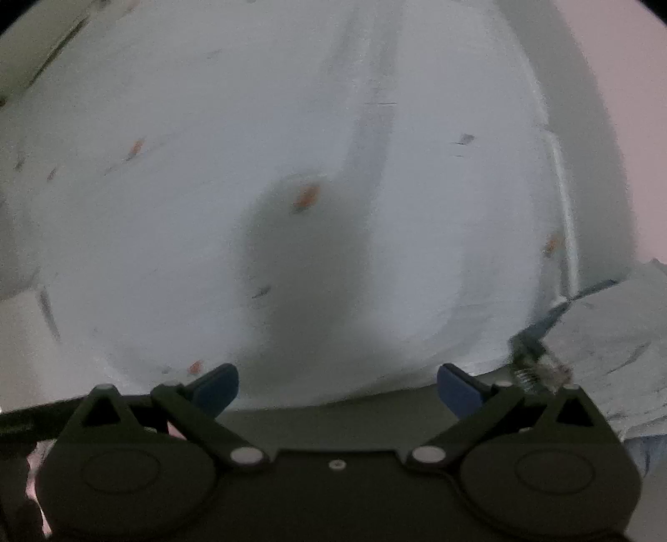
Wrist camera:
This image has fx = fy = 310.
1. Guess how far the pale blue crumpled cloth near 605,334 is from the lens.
The pale blue crumpled cloth near 605,334 is at a depth of 0.308 m.
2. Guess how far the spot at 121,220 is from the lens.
The spot at 121,220 is at a depth of 0.650 m.
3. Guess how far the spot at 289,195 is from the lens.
The spot at 289,195 is at a depth of 0.579 m.
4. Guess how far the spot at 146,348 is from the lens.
The spot at 146,348 is at a depth of 0.727 m.
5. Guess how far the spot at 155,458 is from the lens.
The spot at 155,458 is at a depth of 0.047 m.
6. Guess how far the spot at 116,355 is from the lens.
The spot at 116,355 is at a depth of 0.760 m.
